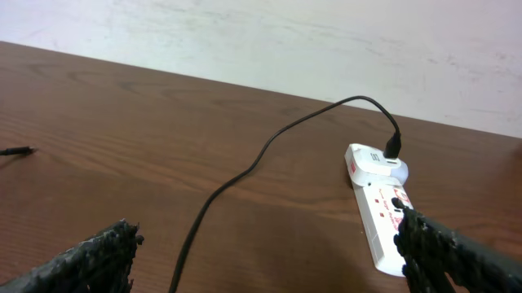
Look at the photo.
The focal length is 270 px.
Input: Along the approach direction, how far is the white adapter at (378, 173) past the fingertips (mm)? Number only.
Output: 211
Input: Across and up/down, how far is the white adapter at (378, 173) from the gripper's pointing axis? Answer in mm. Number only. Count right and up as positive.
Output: 146, -96
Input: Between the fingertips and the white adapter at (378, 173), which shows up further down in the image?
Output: the fingertips
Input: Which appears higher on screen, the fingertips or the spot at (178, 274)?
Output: the fingertips
